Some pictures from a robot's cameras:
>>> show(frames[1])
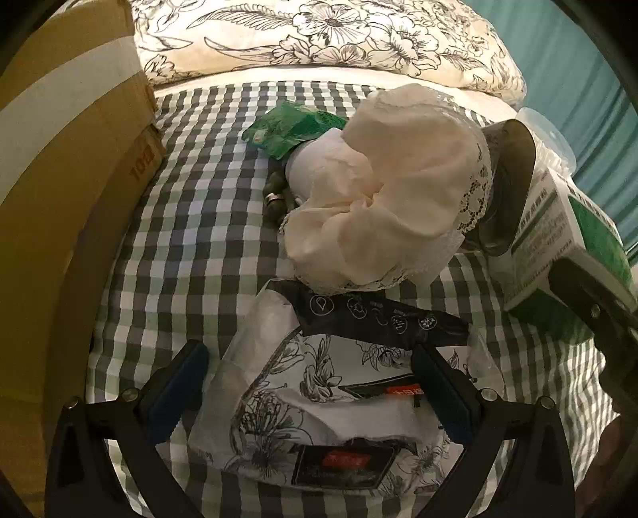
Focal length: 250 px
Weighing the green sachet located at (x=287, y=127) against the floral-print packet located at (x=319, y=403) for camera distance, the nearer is the floral-print packet.
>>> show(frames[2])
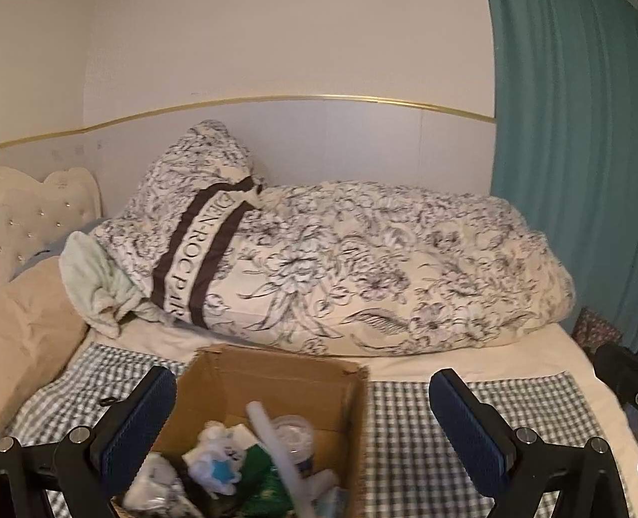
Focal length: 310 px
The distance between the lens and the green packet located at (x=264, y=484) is 26.9 centimetres.
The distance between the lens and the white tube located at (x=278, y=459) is 29.6 centimetres.
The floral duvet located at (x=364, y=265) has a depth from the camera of 62.5 centimetres.
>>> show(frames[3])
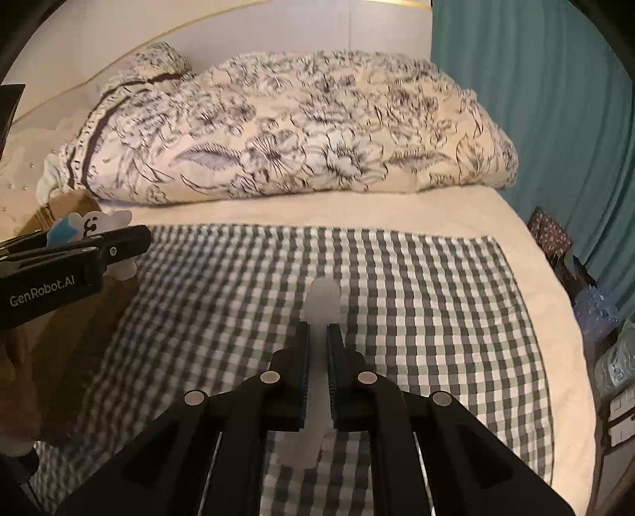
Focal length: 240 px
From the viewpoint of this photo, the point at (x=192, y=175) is 35.8 centimetres away.
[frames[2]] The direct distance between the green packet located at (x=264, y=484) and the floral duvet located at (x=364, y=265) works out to 45.2 centimetres.
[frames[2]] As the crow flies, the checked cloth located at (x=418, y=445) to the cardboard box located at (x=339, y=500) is 18.4 centimetres.
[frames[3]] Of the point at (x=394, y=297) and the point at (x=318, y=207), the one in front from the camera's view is the point at (x=394, y=297).
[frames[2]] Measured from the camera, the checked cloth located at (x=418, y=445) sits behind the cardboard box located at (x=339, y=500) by 12.6 centimetres.
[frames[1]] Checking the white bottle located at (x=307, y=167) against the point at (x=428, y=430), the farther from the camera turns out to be the white bottle located at (x=307, y=167).
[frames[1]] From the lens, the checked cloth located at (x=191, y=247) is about 12.8 centimetres away.
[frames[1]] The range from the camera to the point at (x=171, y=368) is 8.0 centimetres.
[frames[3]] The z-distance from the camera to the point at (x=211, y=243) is 32.5 centimetres.
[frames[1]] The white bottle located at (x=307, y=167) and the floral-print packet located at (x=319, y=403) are 10.9 centimetres apart.
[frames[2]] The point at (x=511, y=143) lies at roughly 111.9 centimetres from the camera.
